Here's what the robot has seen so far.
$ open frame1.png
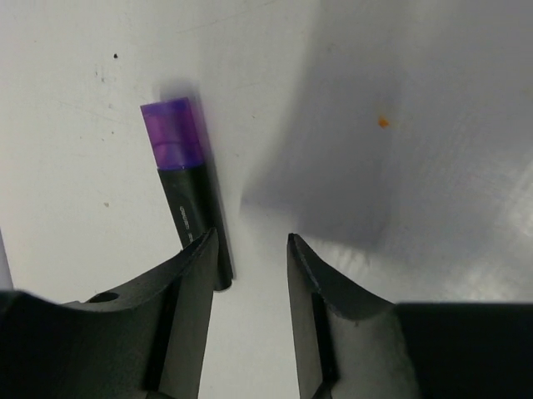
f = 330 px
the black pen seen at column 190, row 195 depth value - 16.3 cm.
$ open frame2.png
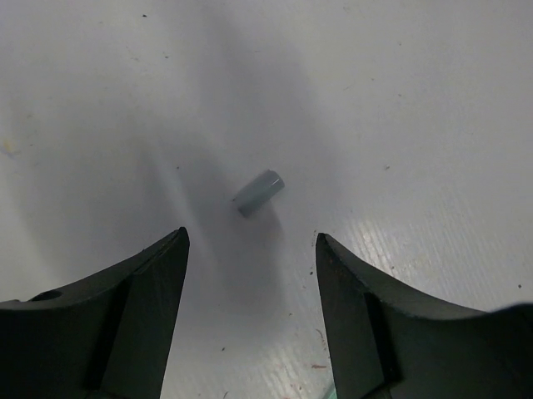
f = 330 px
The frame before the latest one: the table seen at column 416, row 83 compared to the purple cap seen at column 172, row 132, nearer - The table.
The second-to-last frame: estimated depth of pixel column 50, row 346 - 4.0 cm.
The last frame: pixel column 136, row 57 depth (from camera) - 19.3 cm.
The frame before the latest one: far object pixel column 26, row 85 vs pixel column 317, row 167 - Pixel column 26, row 85.
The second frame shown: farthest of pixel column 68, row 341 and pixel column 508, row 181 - Pixel column 508, row 181.
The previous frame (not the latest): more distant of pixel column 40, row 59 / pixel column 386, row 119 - Pixel column 40, row 59.
